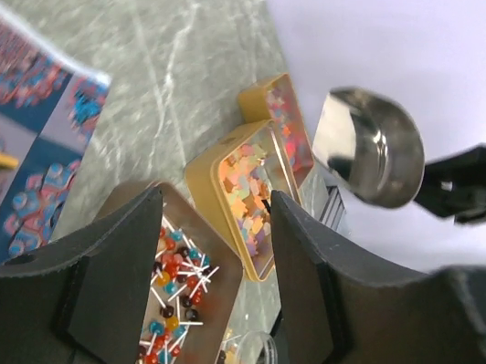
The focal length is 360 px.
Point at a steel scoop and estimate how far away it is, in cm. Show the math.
Pixel: (368, 142)
Endpoints: (355, 195), (387, 99)
Size in the image = √((387 - 355)² + (195 - 99)²) = 101 px
Physical size ≈ 11.6 cm
Depth = focal length · physical size / size in the image = 360 · 11.6 / 101 = 41.3 cm
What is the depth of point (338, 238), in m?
0.093
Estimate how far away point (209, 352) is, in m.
0.398
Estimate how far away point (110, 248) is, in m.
0.087
